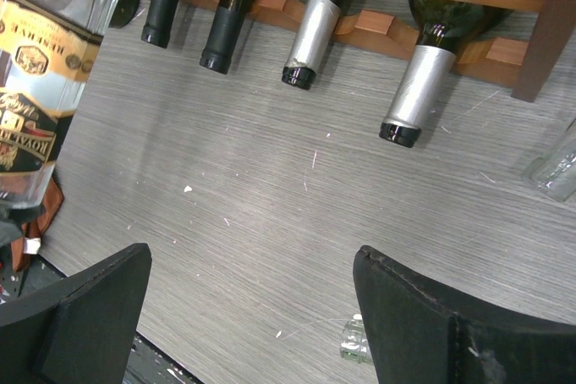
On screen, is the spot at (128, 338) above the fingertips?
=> no
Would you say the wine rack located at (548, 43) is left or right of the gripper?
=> right
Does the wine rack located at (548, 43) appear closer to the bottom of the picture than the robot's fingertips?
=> no
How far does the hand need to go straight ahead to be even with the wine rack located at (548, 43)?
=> 0.09 metres
